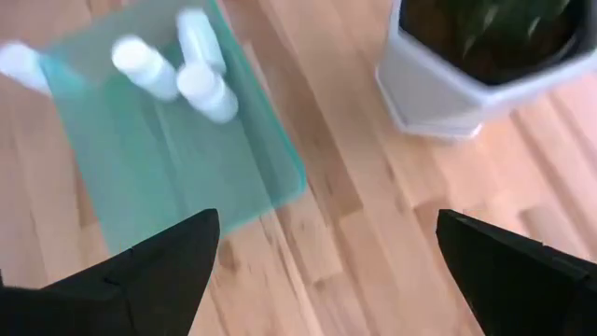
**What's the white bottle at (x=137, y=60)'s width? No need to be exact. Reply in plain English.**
I'd say 4 cm.

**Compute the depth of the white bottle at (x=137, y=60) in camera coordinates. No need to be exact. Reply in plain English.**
The camera is 29 cm from the white bottle at (x=137, y=60).

